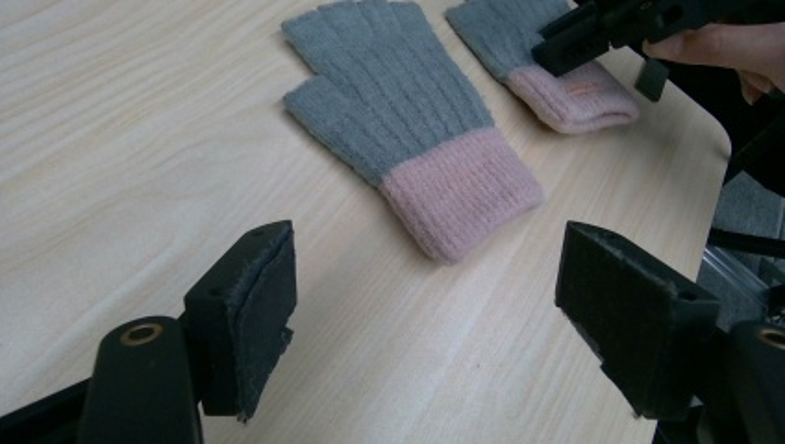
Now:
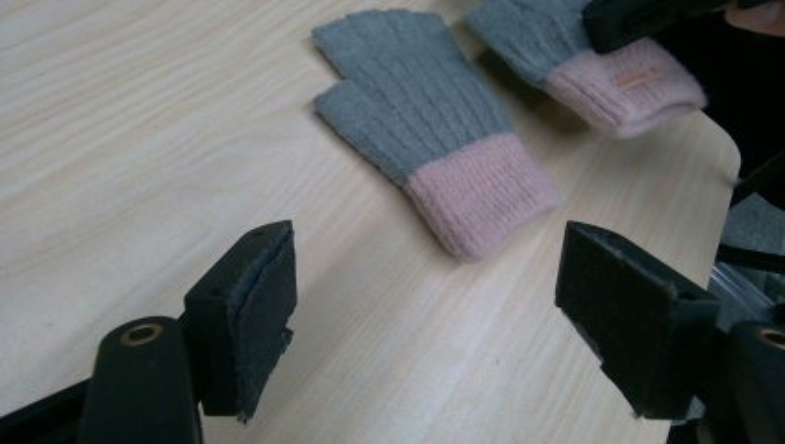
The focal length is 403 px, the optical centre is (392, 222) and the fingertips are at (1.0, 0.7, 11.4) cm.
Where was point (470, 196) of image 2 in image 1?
[448, 196]
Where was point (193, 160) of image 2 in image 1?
[155, 164]
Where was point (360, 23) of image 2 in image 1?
[332, 15]
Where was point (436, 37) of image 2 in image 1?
[413, 28]
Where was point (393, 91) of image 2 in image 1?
[367, 86]
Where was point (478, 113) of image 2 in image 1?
[457, 108]
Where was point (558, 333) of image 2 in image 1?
[540, 335]
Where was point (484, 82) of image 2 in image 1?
[463, 74]
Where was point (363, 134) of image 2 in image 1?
[336, 132]
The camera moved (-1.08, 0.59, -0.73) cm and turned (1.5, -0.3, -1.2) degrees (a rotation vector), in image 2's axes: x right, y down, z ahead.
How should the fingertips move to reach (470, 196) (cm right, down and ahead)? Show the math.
Same point in image 1: (448, 196)
Lens distortion: small
With the camera's turn undone = (448, 196) rotated by (-1.5, 0.3, 1.2) degrees = (450, 208)
Shift in x = 450 - 470 = -20 px
Pixels from centre = 450 - 392 = 58 px
Depth = (focal length * move right - pixels from centre * move ahead) / shift = (403 * (-1.08) - 58 * (-0.73)) / (-20) = (-435.24 - (-42.34)) / (-20) = -392.9 / (-20) = 19.6 cm
Right of the camera = (x - centre x) * depth / focal length = (470 - 392) * 19.6 / 403 = 3.8 cm
Down from the camera = (y - centre y) * depth / focal length = (196 - 222) * 19.6 / 403 = -1.3 cm
Offset = (right, down, depth) - fingertips = (3.8, -1.3, 19.6) - (1.0, 0.7, 11.4) = (2.8, -2.0, 8.2) cm
Between the fingers? no
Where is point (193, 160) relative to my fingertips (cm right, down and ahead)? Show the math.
Same point in image 1: (155, 164)
Lens distortion: small
With the camera's turn undone = (155, 164) rotated by (-1.5, 0.3, 1.2) degrees = (160, 170)
Shift in x = 160 - 193 = -33 px
Pixels from centre = 160 - 392 = -232 px
Depth = (focal length * move right - pixels from centre * move ahead) / shift = (403 * (-1.08) - (-232) * (-0.73)) / (-33) = (-435.24 - 169.36) / (-33) = -604.6 / (-33) = 18.3 cm
Right of the camera = (x - centre x) * depth / focal length = (193 - 392) * 18.3 / 403 = -9.0 cm
Down from the camera = (y - centre y) * depth / focal length = (160 - 222) * 18.3 / 403 = -2.8 cm
Offset = (right, down, depth) - fingertips = (-9.0, -2.8, 18.3) - (1.0, 0.7, 11.4) = (-10.0, -3.5, 6.9) cm
Between the fingers? no
